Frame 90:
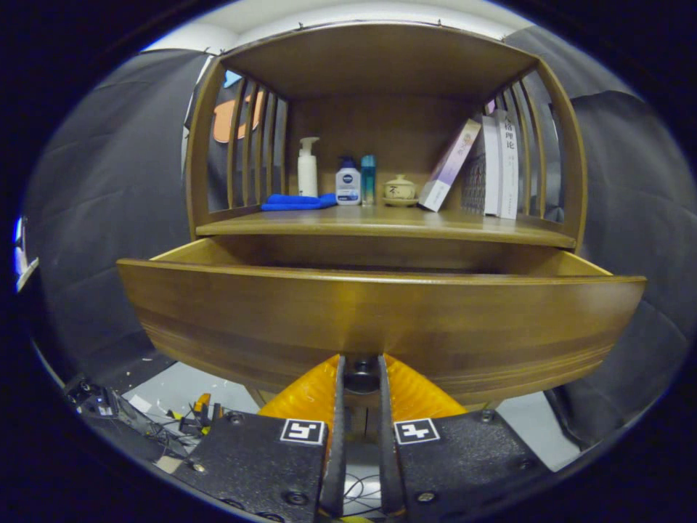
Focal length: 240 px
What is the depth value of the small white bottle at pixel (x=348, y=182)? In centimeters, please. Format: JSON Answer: {"result_cm": 53.4}
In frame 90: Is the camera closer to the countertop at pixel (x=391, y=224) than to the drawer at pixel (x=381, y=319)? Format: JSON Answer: {"result": false}
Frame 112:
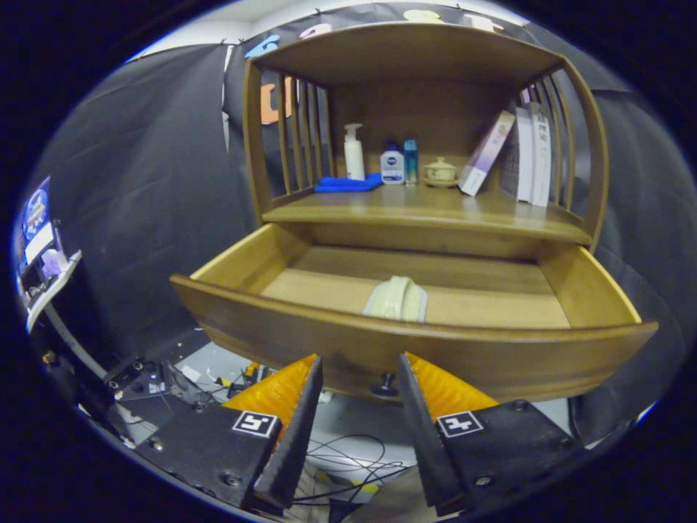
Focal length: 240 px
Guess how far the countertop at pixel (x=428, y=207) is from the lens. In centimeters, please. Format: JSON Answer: {"result_cm": 34.5}
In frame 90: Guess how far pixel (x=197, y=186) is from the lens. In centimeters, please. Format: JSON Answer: {"result_cm": 28.9}
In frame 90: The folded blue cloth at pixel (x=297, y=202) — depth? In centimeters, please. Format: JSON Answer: {"result_cm": 46.8}
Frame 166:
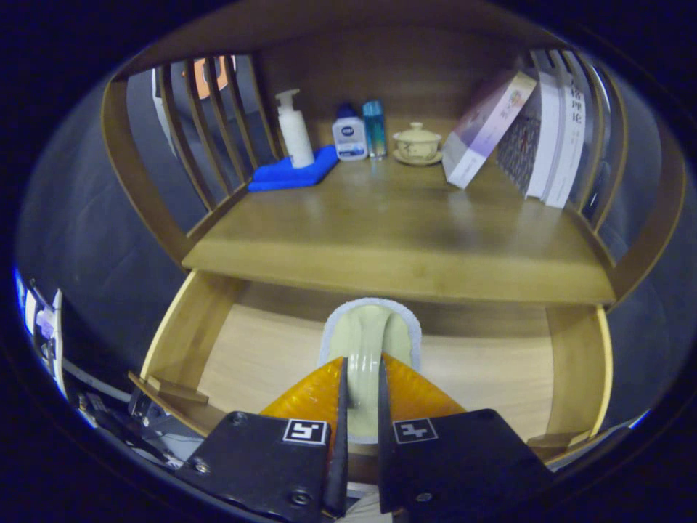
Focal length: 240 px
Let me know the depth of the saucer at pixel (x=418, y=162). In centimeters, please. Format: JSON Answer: {"result_cm": 34.9}
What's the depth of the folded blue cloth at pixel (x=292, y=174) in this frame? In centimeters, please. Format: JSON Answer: {"result_cm": 35.7}
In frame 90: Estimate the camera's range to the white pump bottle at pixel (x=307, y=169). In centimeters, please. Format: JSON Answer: {"result_cm": 50.0}
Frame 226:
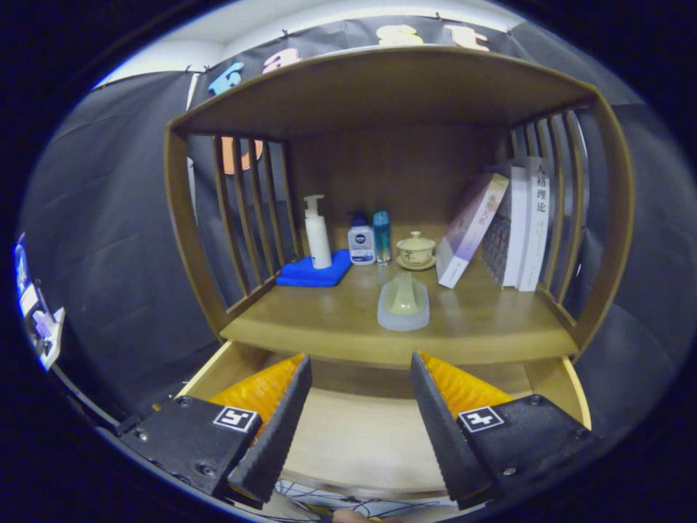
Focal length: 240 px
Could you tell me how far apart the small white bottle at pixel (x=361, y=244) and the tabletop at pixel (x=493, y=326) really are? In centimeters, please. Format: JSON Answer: {"result_cm": 34.2}
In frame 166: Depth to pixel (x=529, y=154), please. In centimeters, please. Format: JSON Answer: {"result_cm": 21.8}
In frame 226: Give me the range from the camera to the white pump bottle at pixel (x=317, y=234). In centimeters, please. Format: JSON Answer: {"result_cm": 50.2}
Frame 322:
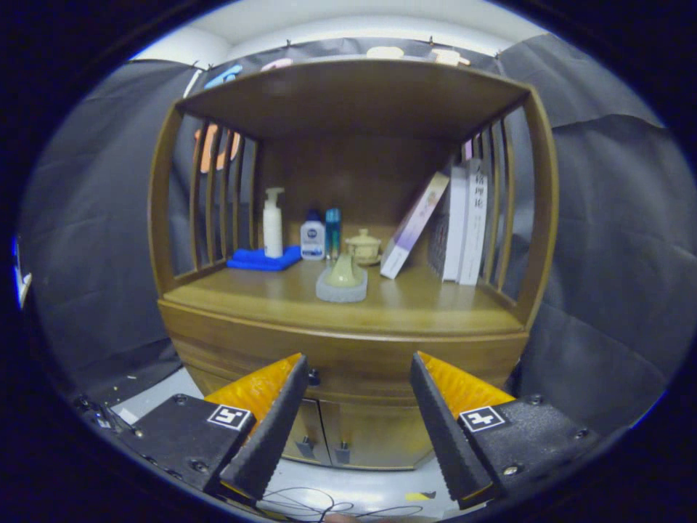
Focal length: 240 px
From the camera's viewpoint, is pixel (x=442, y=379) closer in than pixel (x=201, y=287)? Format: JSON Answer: {"result": true}
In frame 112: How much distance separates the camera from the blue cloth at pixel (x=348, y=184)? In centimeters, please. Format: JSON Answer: {"result_cm": 51.2}
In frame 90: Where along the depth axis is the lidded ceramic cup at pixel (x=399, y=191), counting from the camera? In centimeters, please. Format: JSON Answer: {"result_cm": 48.3}
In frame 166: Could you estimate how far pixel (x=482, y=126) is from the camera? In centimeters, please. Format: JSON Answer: {"result_cm": 21.4}
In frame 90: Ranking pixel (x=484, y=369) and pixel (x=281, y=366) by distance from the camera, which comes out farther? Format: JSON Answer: {"result": "pixel (x=281, y=366)"}
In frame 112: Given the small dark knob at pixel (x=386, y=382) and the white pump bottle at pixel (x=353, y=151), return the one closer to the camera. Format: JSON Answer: {"result": "small dark knob"}
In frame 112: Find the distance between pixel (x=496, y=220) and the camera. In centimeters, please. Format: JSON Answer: {"result_cm": 27.7}
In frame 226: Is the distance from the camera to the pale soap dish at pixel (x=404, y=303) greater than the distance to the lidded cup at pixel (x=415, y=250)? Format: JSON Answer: {"result": false}
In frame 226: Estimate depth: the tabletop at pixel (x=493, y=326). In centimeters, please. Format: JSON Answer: {"result_cm": 26.6}
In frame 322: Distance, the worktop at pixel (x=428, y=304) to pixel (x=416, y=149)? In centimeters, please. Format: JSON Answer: {"result_cm": 43.4}
